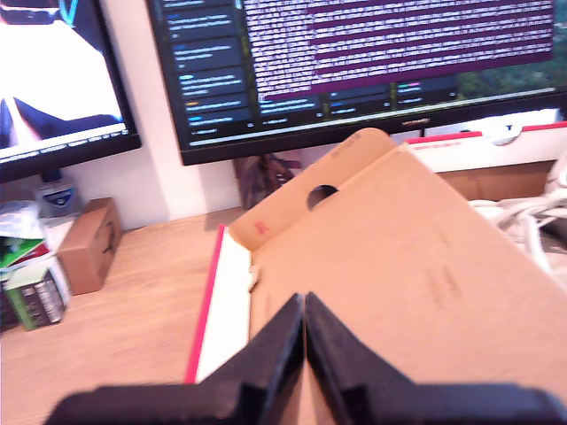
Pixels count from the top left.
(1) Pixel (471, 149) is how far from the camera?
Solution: 42.4 centimetres
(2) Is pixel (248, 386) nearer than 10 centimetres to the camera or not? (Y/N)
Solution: Y
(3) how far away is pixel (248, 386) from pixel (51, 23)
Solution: 46.4 centimetres
